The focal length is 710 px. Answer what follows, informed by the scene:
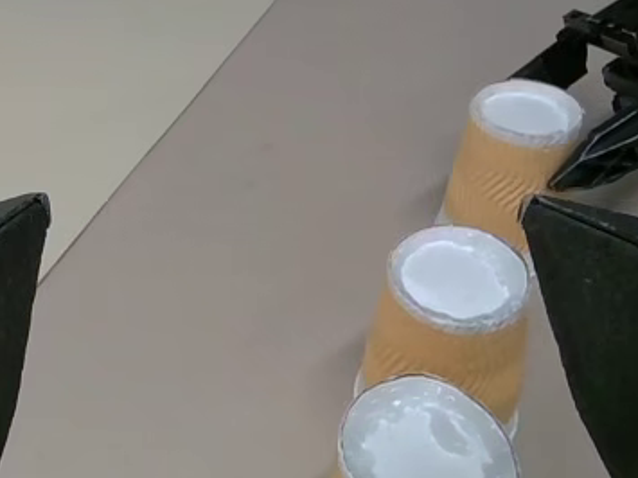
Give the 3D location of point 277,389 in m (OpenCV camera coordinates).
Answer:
(-0.020, 0.068, 0.330)

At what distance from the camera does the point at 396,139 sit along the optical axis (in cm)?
47.1

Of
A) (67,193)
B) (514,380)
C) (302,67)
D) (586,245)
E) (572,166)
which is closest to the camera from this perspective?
(586,245)

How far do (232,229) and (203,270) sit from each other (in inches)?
1.40

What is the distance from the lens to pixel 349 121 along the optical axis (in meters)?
0.488

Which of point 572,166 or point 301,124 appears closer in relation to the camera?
point 572,166

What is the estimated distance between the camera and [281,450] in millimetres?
308

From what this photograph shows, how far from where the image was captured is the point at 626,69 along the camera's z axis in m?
0.387

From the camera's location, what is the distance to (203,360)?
341 mm

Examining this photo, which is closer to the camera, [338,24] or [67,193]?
[67,193]

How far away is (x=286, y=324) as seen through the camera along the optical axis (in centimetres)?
35.7

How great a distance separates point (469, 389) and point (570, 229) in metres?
0.187

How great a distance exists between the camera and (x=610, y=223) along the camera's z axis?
87mm

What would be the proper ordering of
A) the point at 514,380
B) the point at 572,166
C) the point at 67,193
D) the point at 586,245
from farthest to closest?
the point at 67,193 → the point at 572,166 → the point at 514,380 → the point at 586,245

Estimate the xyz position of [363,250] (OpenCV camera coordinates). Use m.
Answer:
(0.023, 0.006, 0.396)

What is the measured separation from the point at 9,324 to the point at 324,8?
575 mm

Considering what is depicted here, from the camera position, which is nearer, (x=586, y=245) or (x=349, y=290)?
(x=586, y=245)

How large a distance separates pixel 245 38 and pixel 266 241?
0.803 feet

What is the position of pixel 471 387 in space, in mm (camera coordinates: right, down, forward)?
(54, 53, 272)

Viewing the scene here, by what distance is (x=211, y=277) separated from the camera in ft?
1.246

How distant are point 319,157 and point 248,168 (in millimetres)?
45

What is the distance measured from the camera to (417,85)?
0.520 meters

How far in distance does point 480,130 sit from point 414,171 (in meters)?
0.099
